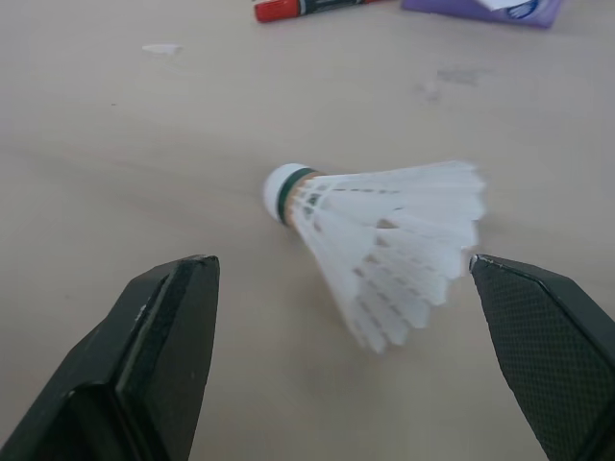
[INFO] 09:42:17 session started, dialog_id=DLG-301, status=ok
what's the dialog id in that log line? The dialog id is DLG-301.
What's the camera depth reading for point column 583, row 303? 6.8 centimetres
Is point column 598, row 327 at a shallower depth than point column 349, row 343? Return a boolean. True
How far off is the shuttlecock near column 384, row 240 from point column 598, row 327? 7.5 centimetres
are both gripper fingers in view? Yes, both gripper fingers are in view.
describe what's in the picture A white feathered shuttlecock lies on a pale surface between two dark gripper fingers, with a red and black marker and a purple item at the top edge.
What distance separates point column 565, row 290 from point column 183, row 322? 7.3 centimetres
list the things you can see Shuttlecock, red and black marker, purple item, gripper fingers, pale surface
